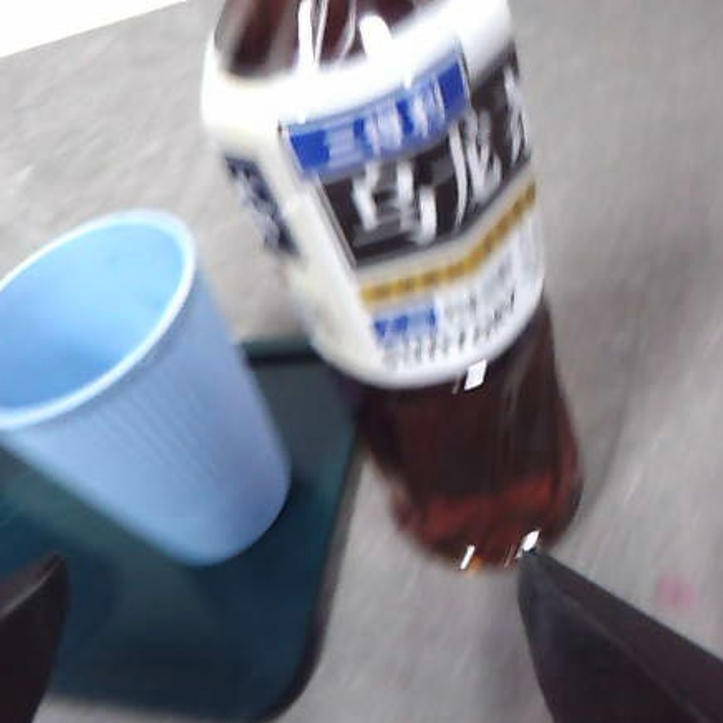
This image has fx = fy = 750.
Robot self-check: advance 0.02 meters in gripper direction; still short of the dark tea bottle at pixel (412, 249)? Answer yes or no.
yes
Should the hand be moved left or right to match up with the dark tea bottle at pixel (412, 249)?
right
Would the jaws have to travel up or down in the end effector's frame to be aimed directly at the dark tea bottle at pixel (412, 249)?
up
